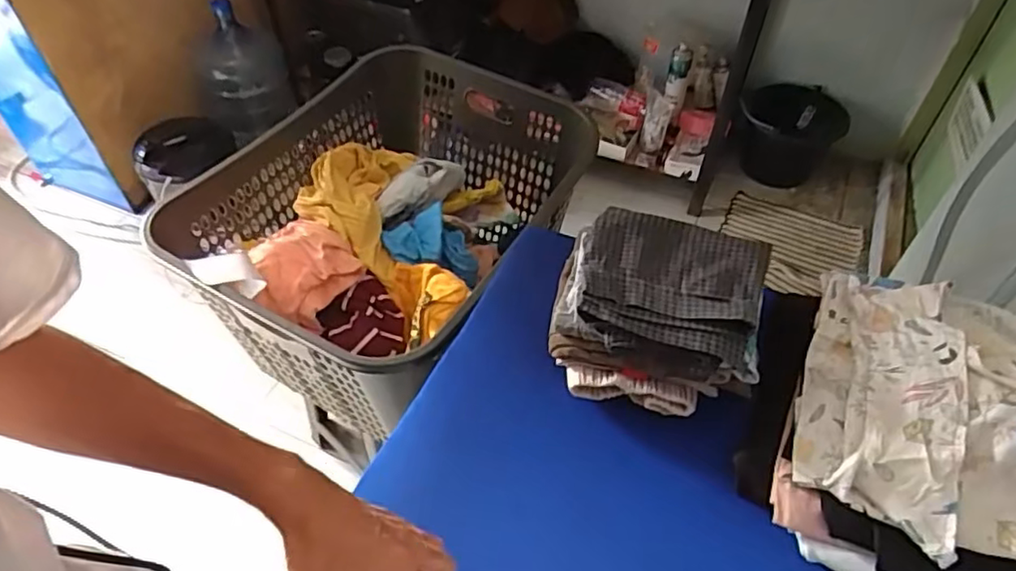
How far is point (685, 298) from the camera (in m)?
0.589
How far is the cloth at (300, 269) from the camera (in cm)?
86.5
